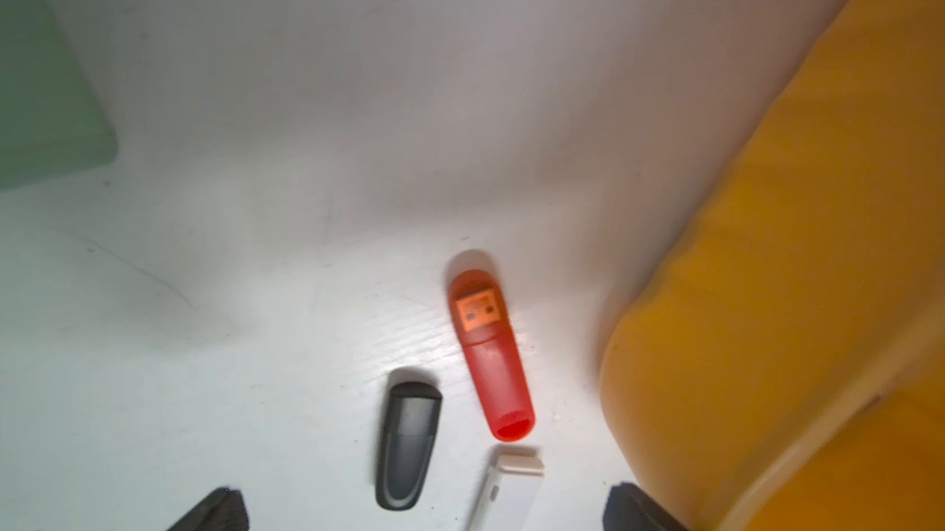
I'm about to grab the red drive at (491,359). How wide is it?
1.7 cm.
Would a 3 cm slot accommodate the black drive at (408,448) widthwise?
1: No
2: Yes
2: Yes
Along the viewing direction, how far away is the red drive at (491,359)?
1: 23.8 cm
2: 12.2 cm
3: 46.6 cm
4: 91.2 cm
2: 12.2 cm
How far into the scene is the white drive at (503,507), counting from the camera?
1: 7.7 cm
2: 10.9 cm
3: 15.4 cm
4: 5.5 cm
3: 15.4 cm
